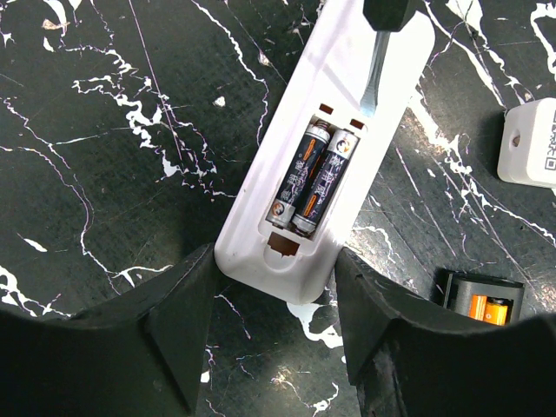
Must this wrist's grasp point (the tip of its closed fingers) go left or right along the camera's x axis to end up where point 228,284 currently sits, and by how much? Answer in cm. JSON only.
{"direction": "left", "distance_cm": 2.1}

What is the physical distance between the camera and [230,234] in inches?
5.30

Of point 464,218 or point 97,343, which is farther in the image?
point 464,218

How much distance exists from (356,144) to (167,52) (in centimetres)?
9.1

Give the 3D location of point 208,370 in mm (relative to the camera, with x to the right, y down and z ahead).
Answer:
(-33, 74, 156)

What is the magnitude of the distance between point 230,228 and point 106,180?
0.201 feet

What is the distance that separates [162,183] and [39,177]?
5.2 centimetres

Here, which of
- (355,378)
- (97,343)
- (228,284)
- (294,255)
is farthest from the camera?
(228,284)

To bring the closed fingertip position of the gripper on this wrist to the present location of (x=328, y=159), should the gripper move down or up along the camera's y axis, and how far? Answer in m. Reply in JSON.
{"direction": "up", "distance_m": 0.040}

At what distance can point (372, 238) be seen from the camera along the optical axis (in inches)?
6.25

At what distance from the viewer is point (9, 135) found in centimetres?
14.3

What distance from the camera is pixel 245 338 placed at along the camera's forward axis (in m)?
0.157

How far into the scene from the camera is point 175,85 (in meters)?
0.147

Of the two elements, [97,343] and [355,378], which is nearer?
[97,343]

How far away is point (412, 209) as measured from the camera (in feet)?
0.523

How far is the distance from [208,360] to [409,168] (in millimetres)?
130

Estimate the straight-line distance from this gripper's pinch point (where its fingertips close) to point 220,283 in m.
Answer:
0.029

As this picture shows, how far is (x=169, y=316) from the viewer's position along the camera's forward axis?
0.273ft

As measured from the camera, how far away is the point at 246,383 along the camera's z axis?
0.519 ft

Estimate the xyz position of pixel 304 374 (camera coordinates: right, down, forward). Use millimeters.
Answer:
(12, 78, 160)

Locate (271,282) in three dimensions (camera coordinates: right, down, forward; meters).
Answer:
(-0.003, 0.028, 0.135)

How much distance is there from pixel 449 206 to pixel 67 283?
17.9 centimetres

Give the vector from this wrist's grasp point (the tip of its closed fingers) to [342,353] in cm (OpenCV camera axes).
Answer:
(3.2, 4.8, 1.2)

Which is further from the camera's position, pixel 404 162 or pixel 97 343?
pixel 404 162

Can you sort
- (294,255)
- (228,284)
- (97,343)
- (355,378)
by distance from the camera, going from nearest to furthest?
1. (97,343)
2. (355,378)
3. (294,255)
4. (228,284)

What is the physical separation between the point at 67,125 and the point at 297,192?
103 millimetres

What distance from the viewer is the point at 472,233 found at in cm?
16.3
